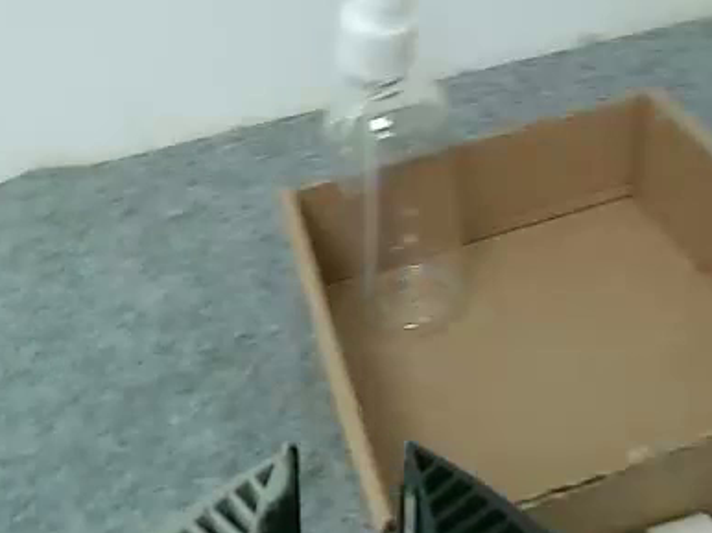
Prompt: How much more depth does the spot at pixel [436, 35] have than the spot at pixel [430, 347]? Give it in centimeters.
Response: The depth gap between the spot at pixel [430, 347] and the farther spot at pixel [436, 35] is 14.4cm.

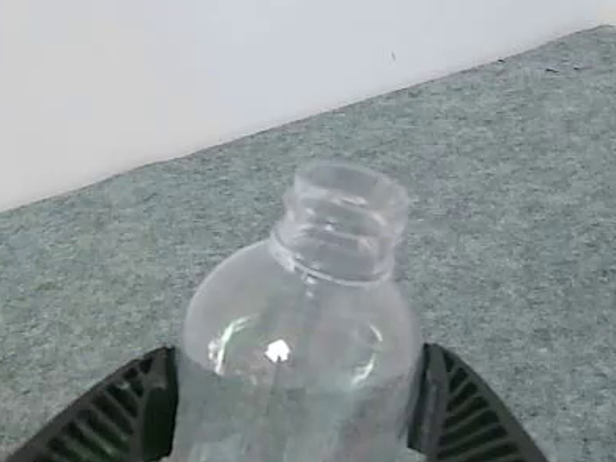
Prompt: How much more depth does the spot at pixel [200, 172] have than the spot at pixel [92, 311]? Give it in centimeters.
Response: The depth gap between the spot at pixel [92, 311] and the farther spot at pixel [200, 172] is 9.9cm.

